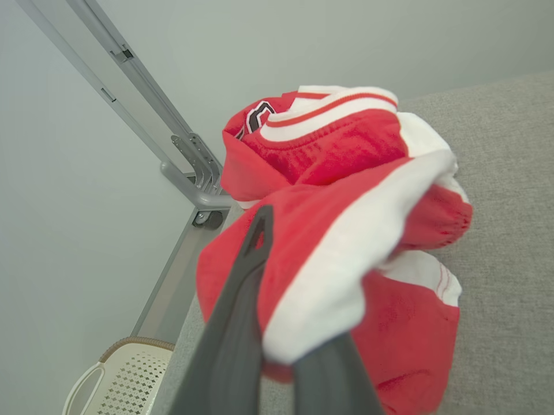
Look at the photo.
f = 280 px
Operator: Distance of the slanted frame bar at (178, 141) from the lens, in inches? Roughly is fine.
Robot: roughly 28 in
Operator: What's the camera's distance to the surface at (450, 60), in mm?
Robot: roughly 454 mm
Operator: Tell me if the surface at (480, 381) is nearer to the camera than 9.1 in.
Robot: yes
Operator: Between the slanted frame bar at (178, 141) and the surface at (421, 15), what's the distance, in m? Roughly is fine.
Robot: roughly 0.57 m
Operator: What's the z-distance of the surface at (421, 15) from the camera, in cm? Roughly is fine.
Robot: roughly 41 cm
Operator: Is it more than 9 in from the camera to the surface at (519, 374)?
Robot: no
